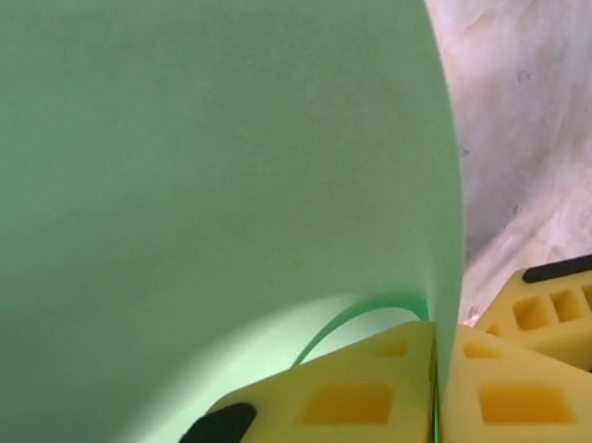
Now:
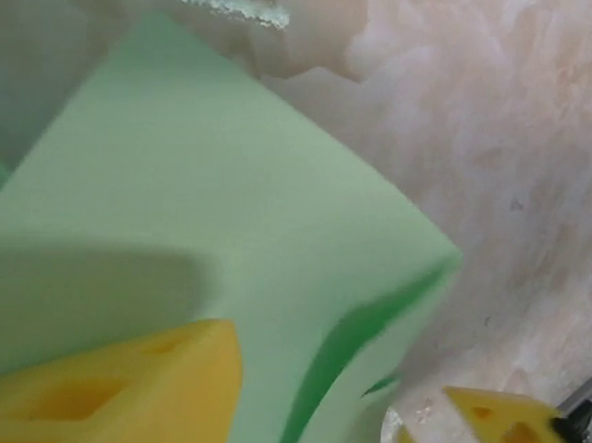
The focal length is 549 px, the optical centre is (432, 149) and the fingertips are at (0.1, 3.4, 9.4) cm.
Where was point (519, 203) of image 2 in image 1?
[525, 72]
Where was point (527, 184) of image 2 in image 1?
[530, 47]
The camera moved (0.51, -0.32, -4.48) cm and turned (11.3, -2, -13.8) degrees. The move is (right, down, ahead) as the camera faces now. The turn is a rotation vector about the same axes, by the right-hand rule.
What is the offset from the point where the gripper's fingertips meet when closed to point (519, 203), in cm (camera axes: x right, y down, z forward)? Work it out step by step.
Same point in image 1: (525, 72)
Lens distortion: small
Corrected for the turn = (525, 72) rotated by (-11.3, 2, 13.8) degrees = (547, 206)
Parallax in x = 547 - 519 = 28 px
Pixels from centre = 547 - 432 = 115 px
Depth = (focal length · move right - pixels from centre · move ahead) / parallax = (549 · 0.51 - 115 · (-4.48)) / 28 = (279.99 - (-515.2)) / 28 = 795.19 / 28 = 28.4 cm
Right of the camera = (x - centre x) · depth / focal length = (519 - 432) · 28.4 / 549 = 4.5 cm
Down from the camera = (y - centre y) · depth / focal length = (203 - 149) · 28.4 / 549 = 2.8 cm
Offset = (right, down, depth) - fingertips = (4.5, 2.8, 28.4) - (0.1, 3.4, 9.4) = (4.4, -0.6, 19.0) cm
If I closed now, would that point be between the fingertips? no
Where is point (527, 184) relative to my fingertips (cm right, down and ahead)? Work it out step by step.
Same point in image 1: (530, 47)
Lens distortion: small
Corrected for the turn = (530, 47) rotated by (-11.3, 2, 13.8) degrees = (557, 183)
Parallax in x = 557 - 527 = 30 px
Pixels from centre = 557 - 432 = 125 px
Depth = (focal length · move right - pixels from centre · move ahead) / parallax = (549 · 0.51 - 125 · (-4.48)) / 30 = (279.99 - (-560)) / 30 = 839.99 / 30 = 28.0 cm
Right of the camera = (x - centre x) · depth / focal length = (527 - 432) · 28.0 / 549 = 4.8 cm
Down from the camera = (y - centre y) · depth / focal length = (184 - 149) · 28.0 / 549 = 1.8 cm
Offset = (right, down, depth) - fingertips = (4.8, 1.8, 28.0) - (0.1, 3.4, 9.4) = (4.7, -1.6, 18.6) cm
If I closed now, would that point be between the fingertips? no
